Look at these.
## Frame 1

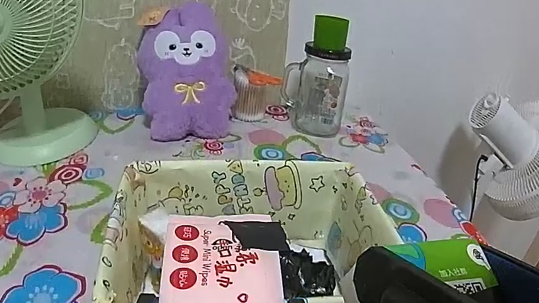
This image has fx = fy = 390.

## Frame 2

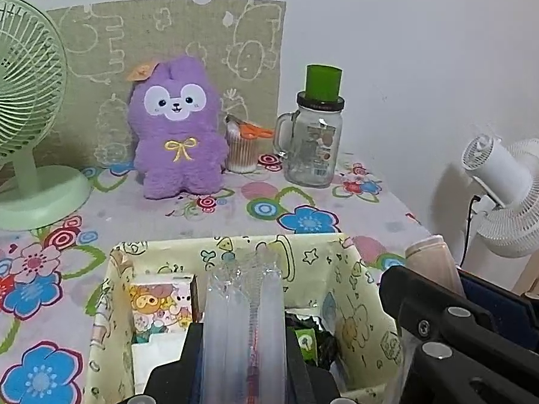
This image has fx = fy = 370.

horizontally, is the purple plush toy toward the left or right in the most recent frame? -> left
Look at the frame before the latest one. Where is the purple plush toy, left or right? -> left
